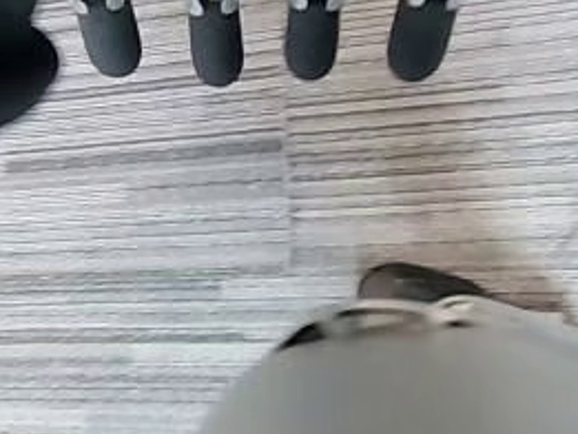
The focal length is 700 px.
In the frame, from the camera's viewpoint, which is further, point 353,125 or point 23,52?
point 353,125

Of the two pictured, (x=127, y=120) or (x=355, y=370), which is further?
(x=127, y=120)

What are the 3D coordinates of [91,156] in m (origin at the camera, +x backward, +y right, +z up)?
(-0.599, -0.174, 0.054)

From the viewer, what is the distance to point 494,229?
0.56 meters

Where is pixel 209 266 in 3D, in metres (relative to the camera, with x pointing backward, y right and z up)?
(-0.590, -0.068, -0.042)

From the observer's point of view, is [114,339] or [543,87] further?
[114,339]

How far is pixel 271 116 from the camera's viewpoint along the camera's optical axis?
0.58 m

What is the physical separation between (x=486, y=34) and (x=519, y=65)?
34mm

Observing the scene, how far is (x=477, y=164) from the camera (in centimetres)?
56.0

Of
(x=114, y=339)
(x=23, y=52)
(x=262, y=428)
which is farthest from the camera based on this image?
(x=114, y=339)

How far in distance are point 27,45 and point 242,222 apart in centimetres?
51.7

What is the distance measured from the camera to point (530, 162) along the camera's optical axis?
1.822ft

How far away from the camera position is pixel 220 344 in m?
0.59

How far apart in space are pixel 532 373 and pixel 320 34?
0.342 ft

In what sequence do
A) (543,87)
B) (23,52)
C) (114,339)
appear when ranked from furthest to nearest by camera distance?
(114,339), (543,87), (23,52)

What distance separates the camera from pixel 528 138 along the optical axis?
0.55m

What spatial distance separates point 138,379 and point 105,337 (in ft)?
0.15

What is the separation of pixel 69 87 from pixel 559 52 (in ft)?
1.30

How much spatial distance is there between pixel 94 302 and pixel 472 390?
50.0cm

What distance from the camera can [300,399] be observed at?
158mm

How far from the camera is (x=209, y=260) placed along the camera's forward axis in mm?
590

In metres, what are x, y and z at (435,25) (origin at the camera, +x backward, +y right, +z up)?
(-0.182, 0.037, 0.049)

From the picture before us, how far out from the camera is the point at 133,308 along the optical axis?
600 mm
